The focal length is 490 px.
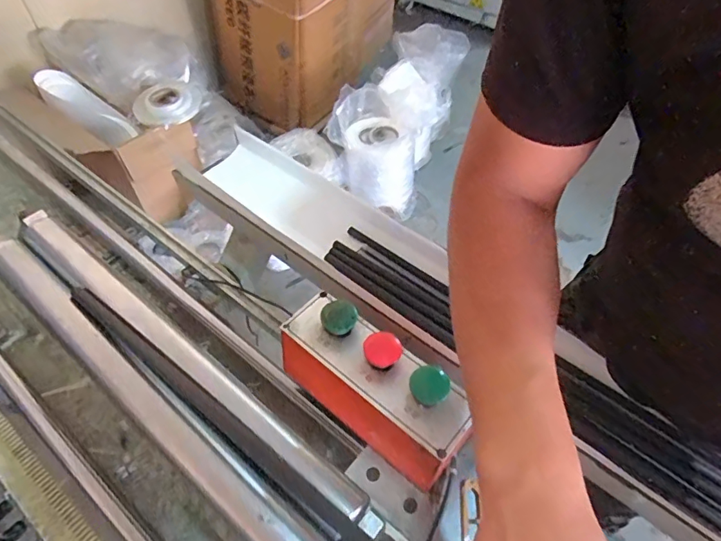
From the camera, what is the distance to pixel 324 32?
6.310 feet

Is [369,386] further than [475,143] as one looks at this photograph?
Yes

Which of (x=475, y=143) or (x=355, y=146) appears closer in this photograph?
(x=475, y=143)

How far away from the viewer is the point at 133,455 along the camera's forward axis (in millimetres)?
627

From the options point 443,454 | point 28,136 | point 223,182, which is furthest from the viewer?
point 28,136

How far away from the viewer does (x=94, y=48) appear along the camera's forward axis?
1.52 m

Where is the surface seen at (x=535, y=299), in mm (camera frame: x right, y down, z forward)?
(127, 21, 355)

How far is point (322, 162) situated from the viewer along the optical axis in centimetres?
173.5

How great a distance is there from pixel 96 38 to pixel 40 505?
1.47 m

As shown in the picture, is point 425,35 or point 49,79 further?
point 425,35

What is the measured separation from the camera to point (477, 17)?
2.55 meters

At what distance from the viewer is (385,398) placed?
49.3 cm

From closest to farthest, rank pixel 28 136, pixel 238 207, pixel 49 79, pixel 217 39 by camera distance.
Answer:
pixel 238 207 < pixel 28 136 < pixel 49 79 < pixel 217 39

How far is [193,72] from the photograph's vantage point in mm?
1738

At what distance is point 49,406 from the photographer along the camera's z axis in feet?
2.19

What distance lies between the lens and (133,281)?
79.1 centimetres

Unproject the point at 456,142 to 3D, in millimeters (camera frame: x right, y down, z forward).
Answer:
(407, -540, 2069)

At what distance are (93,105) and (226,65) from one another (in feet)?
1.57

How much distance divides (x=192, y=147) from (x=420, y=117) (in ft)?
2.55

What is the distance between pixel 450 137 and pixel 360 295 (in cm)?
156.1

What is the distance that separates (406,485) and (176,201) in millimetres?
1466

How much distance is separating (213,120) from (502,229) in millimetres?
1660

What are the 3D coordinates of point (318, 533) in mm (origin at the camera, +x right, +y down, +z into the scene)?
(-31, 196, 364)
